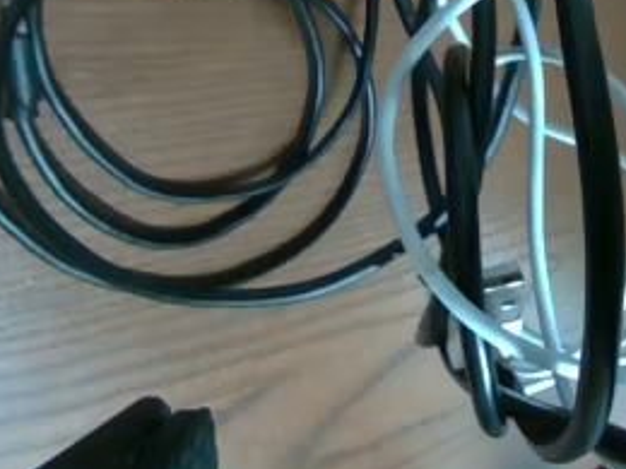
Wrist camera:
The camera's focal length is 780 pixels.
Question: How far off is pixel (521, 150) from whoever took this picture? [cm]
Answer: roughly 37.7 cm

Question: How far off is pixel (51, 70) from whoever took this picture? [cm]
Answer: roughly 22.2 cm

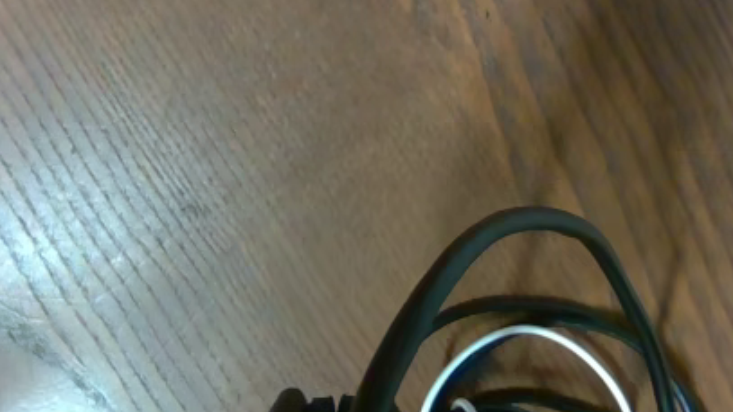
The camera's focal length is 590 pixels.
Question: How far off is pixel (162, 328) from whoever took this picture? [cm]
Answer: roughly 22.4 cm

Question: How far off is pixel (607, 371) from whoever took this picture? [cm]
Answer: roughly 24.2 cm

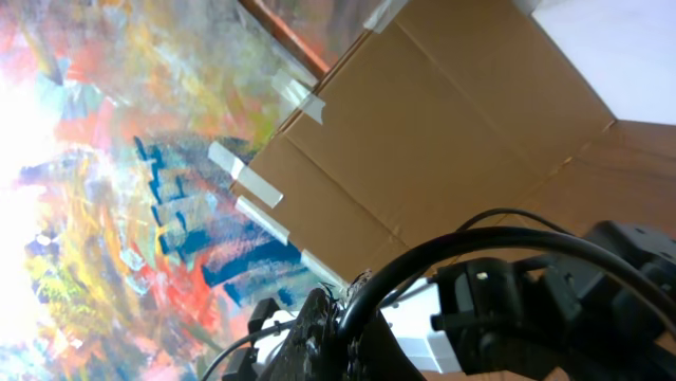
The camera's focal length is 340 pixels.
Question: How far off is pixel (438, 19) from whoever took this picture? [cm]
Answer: roughly 79.9 cm

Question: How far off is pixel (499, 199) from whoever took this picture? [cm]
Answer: roughly 92.2 cm

